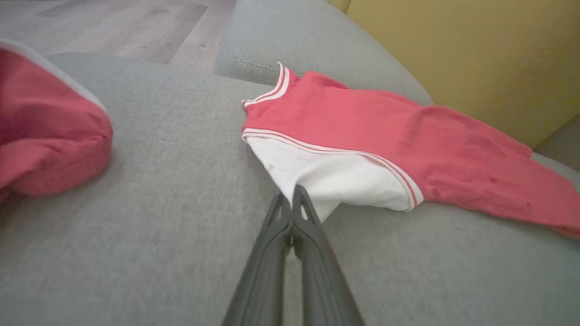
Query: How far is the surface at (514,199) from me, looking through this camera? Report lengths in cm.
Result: 20.5 centimetres.
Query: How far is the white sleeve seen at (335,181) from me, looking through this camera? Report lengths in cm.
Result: 15.0 centimetres.
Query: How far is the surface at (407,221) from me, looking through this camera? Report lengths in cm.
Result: 17.3 centimetres.
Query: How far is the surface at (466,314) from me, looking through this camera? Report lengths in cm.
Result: 13.5 centimetres.
